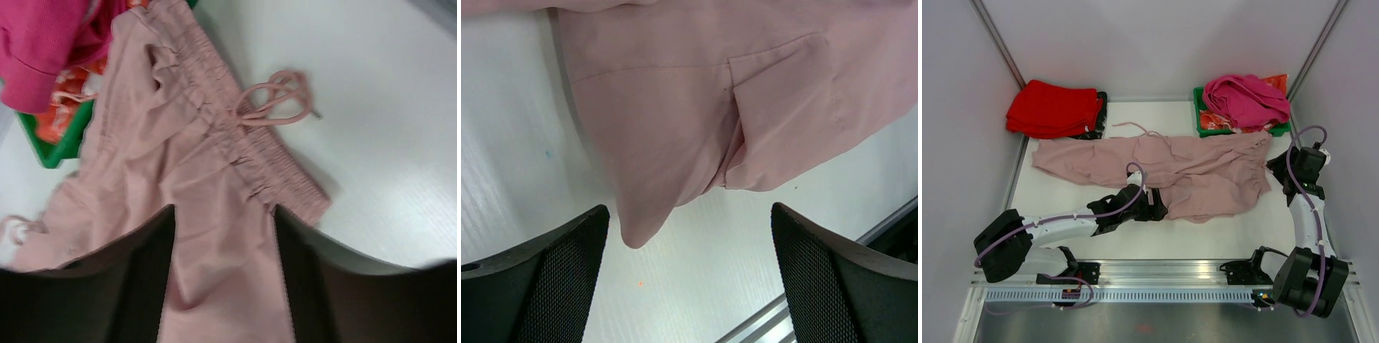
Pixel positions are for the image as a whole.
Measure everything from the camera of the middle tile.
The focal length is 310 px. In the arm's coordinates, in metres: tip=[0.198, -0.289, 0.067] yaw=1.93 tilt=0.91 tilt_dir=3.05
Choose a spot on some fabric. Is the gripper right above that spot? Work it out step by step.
Fabric: pixel (635, 229)
Where the gripper would land: (669, 204)
Offset right in the picture ≈ -0.017 m
Offset up in the picture ≈ -0.014 m
Picture right, in the arm's axes = (cos(yaw), sin(yaw)) = (cos(1.93), sin(1.93)) = (-0.352, 0.936)
Picture up, in the arm's axes = (-sin(yaw), cos(yaw)) = (-0.936, -0.352)
Move = offset right × picture right + offset up × picture up = -0.017 × (-0.352, 0.936) + (-0.014) × (-0.936, -0.352) = (0.019, -0.011) m
New position = tip + move = (0.198, -0.289) + (0.019, -0.011) = (0.217, -0.300) m
Distance to move = √(0.019² + (-0.011)²) = 0.022 m
Lined up (within 0.02 m)? 0.022 ≥ 0.02, so no
